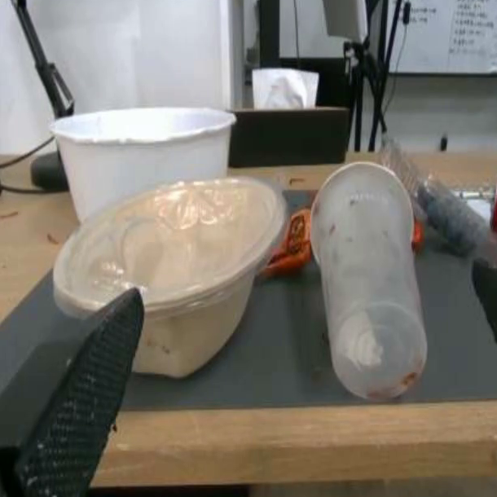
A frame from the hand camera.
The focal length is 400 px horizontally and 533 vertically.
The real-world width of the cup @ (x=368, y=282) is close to 0.061 m.
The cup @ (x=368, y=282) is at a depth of 0.237 m.
